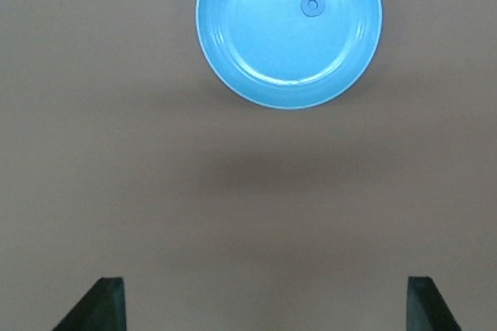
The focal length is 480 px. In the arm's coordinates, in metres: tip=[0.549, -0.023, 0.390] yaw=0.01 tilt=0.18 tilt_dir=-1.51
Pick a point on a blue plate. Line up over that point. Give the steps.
Blue plate: at (289, 48)
Going straight down, the gripper lands at: (285, 69)
Error right in the picture ≈ 0.005 m
Error up in the picture ≈ 0.023 m
Picture right, in the arm's axes = (cos(yaw), sin(yaw)) = (cos(0.01), sin(0.01)) = (1.000, 0.010)
Picture up, in the arm's axes = (-sin(yaw), cos(yaw)) = (-0.010, 1.000)
Move = error right × picture right + error up × picture up = 0.005 × (1.000, 0.010) + 0.023 × (-0.010, 1.000) = (0.005, 0.023) m
New position = tip + move = (0.549, -0.023) + (0.005, 0.023) = (0.554, 0.000) m
Distance to move = √(0.005² + 0.023²) = 0.024 m
Lined up before the move (within 0.02 m)? 0.024 ≥ 0.02, so no
